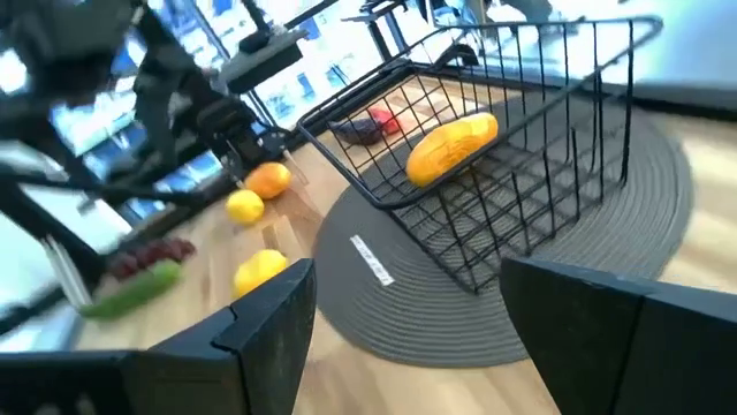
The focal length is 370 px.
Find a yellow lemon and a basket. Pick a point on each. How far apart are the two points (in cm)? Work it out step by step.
Yellow lemon: pixel (265, 264), depth ≈ 39.7 cm
Basket: pixel (559, 161), depth ≈ 37.0 cm
Difference in the image plane ≈ 31.8 cm
Depth difference = 39.7 - 37.0 = 2.7 cm
Total distance = √(difference in the image plane² + depth difference²) = √(31.8² + 2.7²) = 31.9 cm
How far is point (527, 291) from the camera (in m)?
0.090
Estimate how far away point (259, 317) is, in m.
0.067
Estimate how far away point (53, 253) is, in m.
0.625
